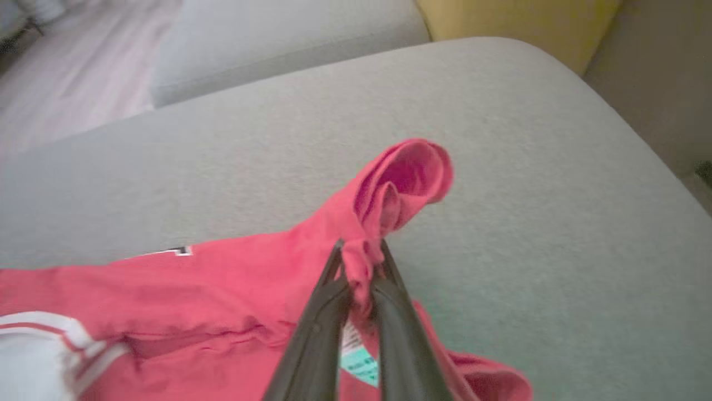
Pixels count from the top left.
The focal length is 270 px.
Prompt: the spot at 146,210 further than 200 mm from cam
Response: Yes

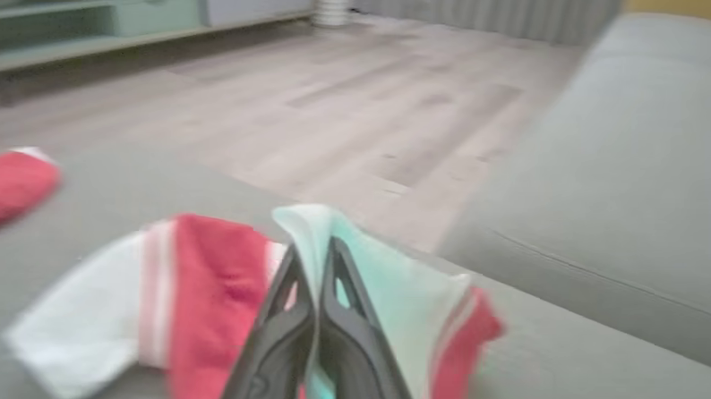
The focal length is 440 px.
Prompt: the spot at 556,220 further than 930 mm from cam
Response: No

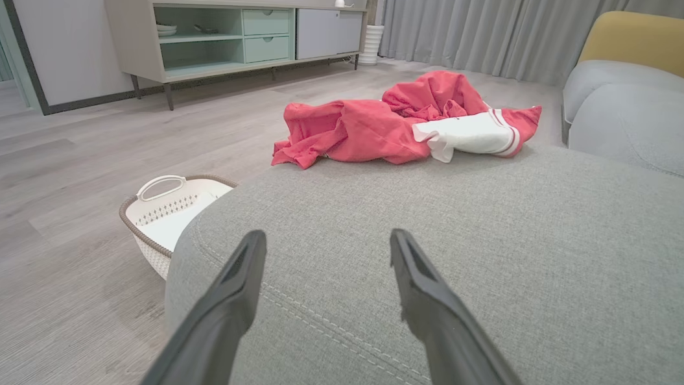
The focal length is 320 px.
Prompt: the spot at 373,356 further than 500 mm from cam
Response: No

